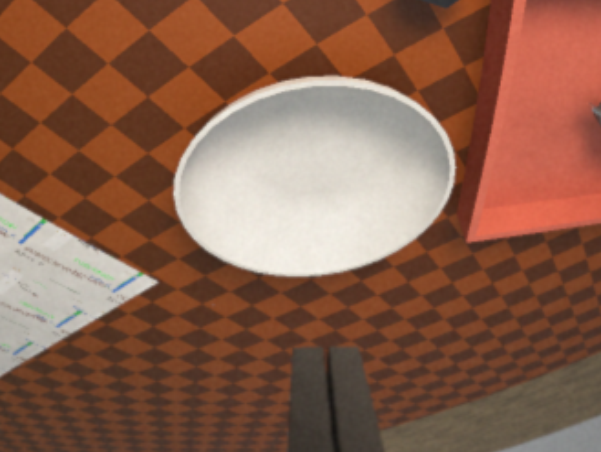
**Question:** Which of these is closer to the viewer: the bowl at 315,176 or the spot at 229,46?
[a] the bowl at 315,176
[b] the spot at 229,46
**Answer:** [b] the spot at 229,46

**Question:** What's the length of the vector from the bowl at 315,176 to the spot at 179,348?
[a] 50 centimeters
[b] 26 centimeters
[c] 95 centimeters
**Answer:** [b] 26 centimeters

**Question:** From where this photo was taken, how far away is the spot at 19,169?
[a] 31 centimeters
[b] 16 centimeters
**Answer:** [a] 31 centimeters

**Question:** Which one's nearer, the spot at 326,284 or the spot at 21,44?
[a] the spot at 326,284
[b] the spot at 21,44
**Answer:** [b] the spot at 21,44

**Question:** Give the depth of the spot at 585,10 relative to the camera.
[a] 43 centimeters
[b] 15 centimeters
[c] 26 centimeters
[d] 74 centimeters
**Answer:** [c] 26 centimeters

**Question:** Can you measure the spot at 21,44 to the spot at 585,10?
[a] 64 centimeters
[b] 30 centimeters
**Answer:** [b] 30 centimeters

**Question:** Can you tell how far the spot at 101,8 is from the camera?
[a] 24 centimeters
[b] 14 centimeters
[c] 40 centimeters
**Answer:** [a] 24 centimeters

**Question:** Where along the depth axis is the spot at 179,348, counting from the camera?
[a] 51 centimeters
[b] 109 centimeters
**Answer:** [a] 51 centimeters

